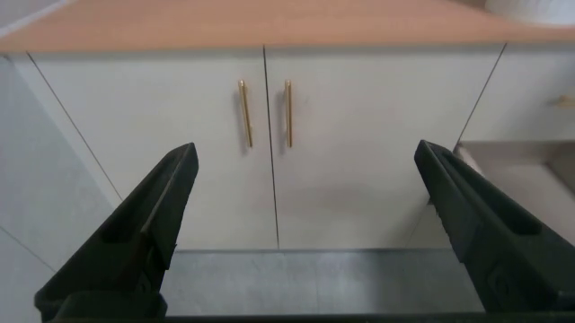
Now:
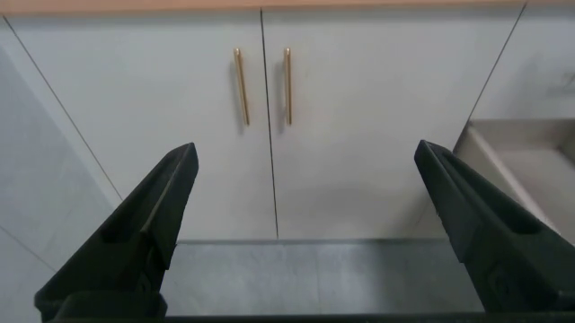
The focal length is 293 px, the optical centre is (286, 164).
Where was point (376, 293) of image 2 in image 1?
[373, 301]
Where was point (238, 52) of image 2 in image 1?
[242, 84]
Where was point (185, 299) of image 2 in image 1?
[190, 306]
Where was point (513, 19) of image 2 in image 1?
[495, 54]
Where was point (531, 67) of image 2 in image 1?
[515, 95]
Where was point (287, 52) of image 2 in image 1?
[287, 83]
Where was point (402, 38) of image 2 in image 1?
[394, 70]
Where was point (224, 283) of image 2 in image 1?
[226, 290]
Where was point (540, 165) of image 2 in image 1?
[527, 180]
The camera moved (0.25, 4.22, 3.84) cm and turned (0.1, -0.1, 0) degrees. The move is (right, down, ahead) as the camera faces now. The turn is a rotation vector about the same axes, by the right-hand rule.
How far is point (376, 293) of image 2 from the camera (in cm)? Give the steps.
In image 1: (373, 301)
Lens distortion: small
Without the rotation = (373, 301) rotated by (-0.1, 0.1, 0) degrees = (374, 302)
Disparity in y = 302 - 293 = 9 px, too small to triangulate
Depth ≈ 88.4 cm
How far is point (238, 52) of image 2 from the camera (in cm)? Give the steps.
In image 1: (242, 84)
Lens distortion: small
Without the rotation = (242, 84) rotated by (-0.1, 0.1, 0) degrees = (243, 85)
Disparity in y = 85 - 52 = 33 px
Pixels from centre = 85 - 164 = -79 px
Depth = (focal length · move down - pixels from centre · move ahead) / disparity = (293 · 4.22 - (-79) · 3.84) / 33 = (1236.46 - (-303.36)) / 33 = 1539.82 / 33 = 46.7 cm
